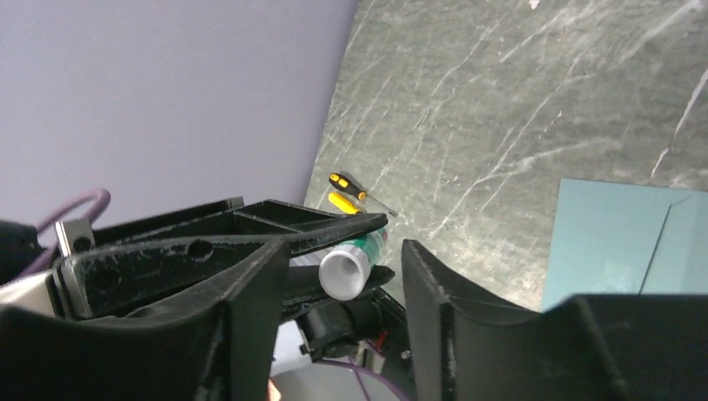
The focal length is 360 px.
Euclidean distance, fingertips → the glue stick? -> approx. 0.3 inches
